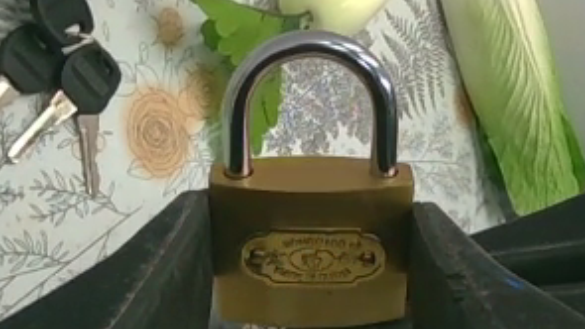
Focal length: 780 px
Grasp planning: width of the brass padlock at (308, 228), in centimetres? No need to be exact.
Measured across, the brass padlock at (308, 228) comes to 4 cm.
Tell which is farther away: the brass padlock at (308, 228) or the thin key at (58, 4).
Checking the brass padlock at (308, 228) against the thin key at (58, 4), the farther from the camera turns out to be the thin key.
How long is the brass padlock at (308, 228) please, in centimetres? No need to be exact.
Based on the photo, the length of the brass padlock at (308, 228) is estimated at 5 cm.
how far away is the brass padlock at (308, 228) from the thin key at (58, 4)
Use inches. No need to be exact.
From the thin key at (58, 4) to the brass padlock at (308, 228) it is 9 in.
